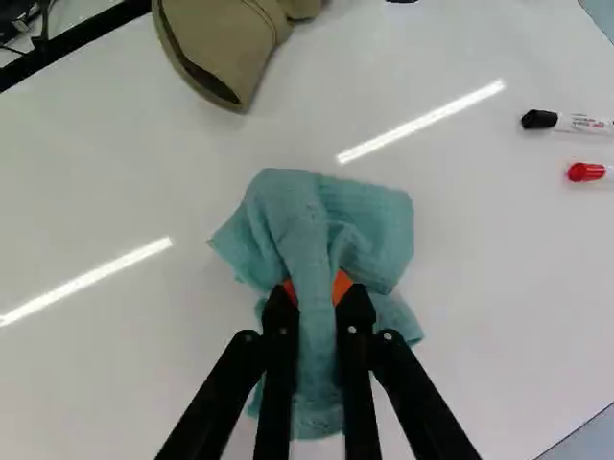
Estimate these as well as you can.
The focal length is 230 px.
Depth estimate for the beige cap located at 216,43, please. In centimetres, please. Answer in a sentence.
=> The beige cap located at 216,43 lies at roughly 21.2 cm from the camera.
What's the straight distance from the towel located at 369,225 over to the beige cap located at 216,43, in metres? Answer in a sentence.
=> The Euclidean distance from the towel located at 369,225 to the beige cap located at 216,43 measures 0.226 m.
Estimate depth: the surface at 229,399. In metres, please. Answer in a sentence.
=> Measured from the camera, the surface at 229,399 is 0.099 m away.
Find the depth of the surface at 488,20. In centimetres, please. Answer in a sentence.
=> The estimated depth of the surface at 488,20 from the camera is 25.1 cm.
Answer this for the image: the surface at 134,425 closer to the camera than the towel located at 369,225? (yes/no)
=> no
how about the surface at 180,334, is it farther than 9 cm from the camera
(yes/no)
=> yes
